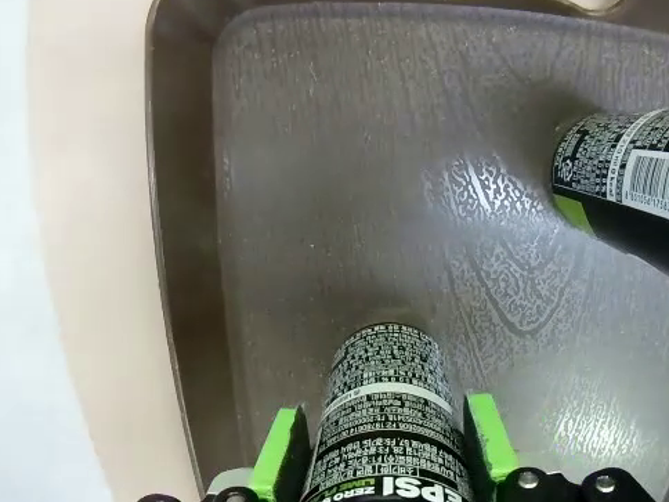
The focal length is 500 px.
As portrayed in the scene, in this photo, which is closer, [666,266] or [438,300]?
[666,266]

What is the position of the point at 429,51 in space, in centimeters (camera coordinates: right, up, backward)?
(3.6, 7.9, -18.5)

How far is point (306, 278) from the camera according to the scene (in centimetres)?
21.4

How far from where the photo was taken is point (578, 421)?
0.222 meters

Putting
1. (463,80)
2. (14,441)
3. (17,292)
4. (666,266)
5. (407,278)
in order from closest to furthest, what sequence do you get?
(666,266) → (463,80) → (407,278) → (17,292) → (14,441)

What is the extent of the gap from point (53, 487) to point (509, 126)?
1.130 feet

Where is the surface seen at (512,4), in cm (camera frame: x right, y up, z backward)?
(6.9, 10.0, -17.6)

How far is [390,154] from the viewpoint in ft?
0.646

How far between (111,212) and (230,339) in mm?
81

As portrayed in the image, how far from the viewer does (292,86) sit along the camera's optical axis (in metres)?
0.194

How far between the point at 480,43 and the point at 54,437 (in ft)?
1.020

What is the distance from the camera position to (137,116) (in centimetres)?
20.3

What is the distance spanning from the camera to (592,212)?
0.153 m

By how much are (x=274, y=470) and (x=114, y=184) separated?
15.3 centimetres

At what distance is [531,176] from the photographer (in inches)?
7.62

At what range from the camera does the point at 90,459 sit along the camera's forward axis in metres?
0.260

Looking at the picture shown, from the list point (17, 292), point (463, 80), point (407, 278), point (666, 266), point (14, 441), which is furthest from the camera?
point (14, 441)

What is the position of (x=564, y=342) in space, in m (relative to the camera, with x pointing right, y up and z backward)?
(0.105, -0.042, -0.211)

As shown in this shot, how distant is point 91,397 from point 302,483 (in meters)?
0.173

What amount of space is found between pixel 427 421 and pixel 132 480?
212mm

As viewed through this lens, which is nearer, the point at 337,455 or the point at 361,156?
the point at 337,455

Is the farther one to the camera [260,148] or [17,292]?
[17,292]

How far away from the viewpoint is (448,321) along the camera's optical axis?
21.3 centimetres
